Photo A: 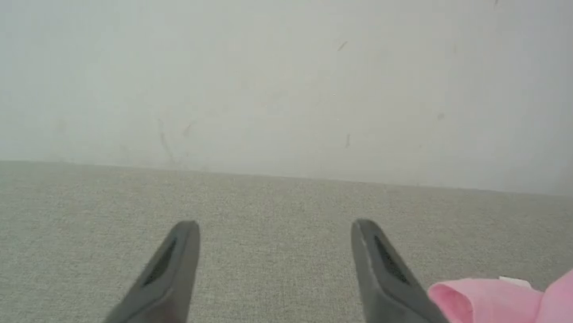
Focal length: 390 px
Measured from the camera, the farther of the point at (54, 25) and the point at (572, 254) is the point at (54, 25).
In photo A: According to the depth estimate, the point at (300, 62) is 51.3 cm from the camera.
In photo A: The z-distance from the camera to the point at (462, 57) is 51.1 cm.
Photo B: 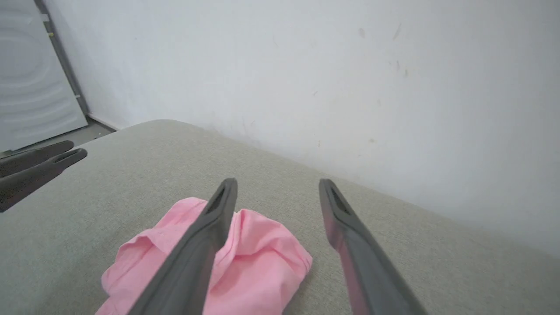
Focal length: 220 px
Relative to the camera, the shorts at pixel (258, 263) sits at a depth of 23.9 cm.
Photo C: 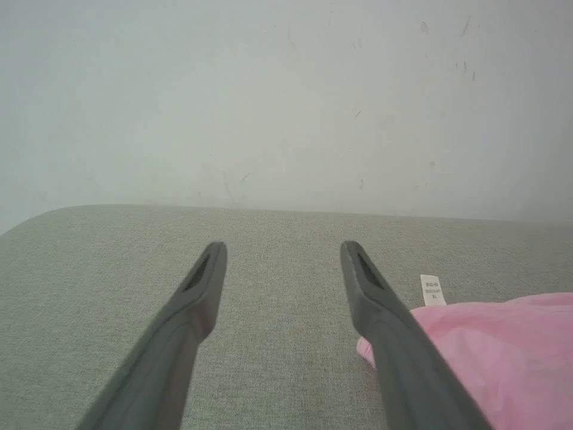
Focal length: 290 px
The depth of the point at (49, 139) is 54.7 cm.
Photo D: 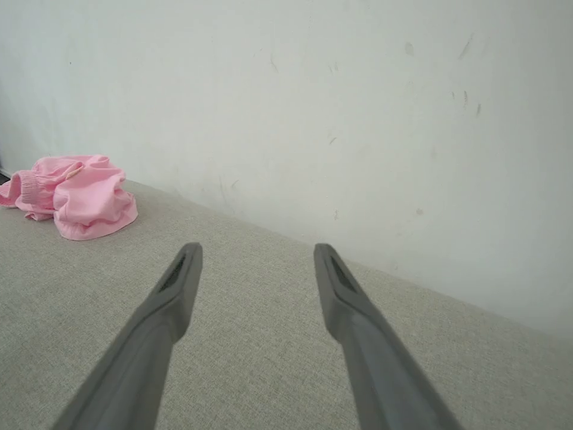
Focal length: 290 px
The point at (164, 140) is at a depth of 66.9 cm.
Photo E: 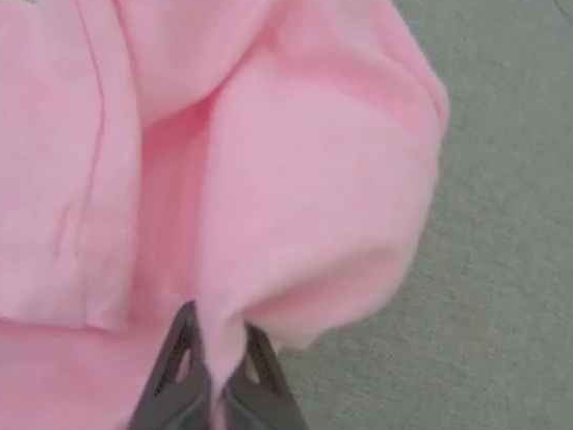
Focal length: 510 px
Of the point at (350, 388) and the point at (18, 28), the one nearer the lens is the point at (18, 28).
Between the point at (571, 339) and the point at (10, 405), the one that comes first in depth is the point at (10, 405).
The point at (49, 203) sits 9.9 cm from the camera.
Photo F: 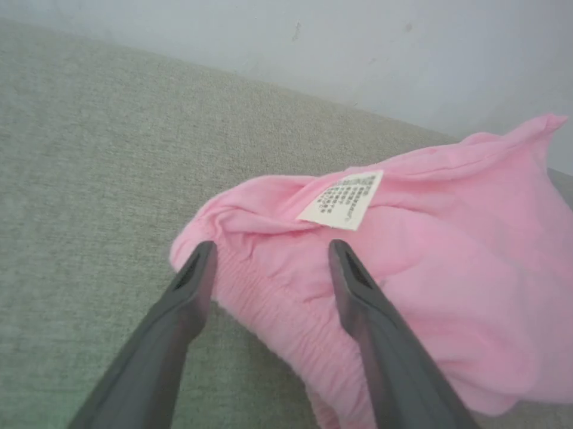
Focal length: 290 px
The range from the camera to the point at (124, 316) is 10.6 cm.
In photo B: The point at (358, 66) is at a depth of 42.8 cm.
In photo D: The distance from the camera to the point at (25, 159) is 116.5 cm.
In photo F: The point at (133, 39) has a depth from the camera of 32.8 cm.
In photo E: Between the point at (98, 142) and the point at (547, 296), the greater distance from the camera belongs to the point at (547, 296).
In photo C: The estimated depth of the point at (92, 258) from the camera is 32.7 cm.
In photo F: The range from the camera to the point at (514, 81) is 40.9 cm.
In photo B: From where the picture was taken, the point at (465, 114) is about 37.5 cm away.
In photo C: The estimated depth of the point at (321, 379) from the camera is 20.4 cm.
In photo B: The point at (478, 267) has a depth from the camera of 26.8 cm.
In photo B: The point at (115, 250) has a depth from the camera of 26.4 cm.
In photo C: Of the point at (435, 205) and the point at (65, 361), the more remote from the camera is the point at (435, 205).
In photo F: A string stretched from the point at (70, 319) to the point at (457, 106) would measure 52.2 cm.
